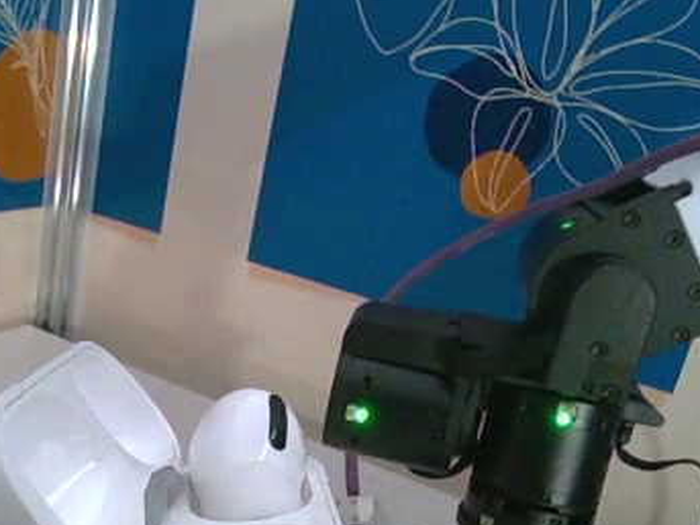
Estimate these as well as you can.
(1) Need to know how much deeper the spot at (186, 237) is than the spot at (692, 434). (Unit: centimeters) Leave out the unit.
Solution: 16.6
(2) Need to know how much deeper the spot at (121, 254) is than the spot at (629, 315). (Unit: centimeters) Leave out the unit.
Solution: 58.7
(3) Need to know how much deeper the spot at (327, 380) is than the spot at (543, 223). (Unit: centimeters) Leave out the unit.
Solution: 45.9
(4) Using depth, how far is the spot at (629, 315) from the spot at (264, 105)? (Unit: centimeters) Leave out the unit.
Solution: 56.3
